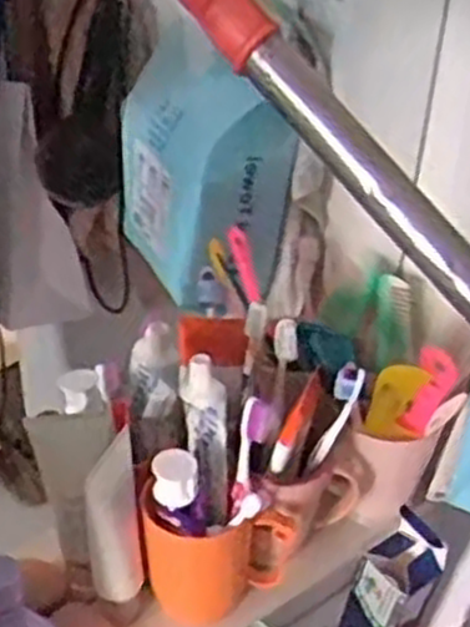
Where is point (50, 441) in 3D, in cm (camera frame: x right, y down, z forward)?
(-13.2, 9.2, 67.5)

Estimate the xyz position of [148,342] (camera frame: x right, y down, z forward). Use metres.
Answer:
(-0.062, 0.022, 0.688)

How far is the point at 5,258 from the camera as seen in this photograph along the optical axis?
122.7 cm

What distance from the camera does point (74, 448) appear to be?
26.77 inches

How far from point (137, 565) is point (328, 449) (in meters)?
0.170

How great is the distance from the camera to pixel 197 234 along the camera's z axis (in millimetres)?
861

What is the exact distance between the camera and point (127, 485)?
26.58 inches

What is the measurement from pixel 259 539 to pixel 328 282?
0.816 ft

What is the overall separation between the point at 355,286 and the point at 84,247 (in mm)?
413

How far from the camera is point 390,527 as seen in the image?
0.814 meters

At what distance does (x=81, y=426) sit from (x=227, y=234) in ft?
0.813

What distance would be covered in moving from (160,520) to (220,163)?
0.322 m

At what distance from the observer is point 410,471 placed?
0.795m

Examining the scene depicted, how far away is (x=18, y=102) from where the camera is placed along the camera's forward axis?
3.705ft

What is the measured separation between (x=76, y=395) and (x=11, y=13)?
58.4 centimetres

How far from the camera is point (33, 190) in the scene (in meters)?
1.123

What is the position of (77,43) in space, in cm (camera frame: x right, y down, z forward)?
(-16.7, -28.3, 106.4)

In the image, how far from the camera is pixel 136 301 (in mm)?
1217
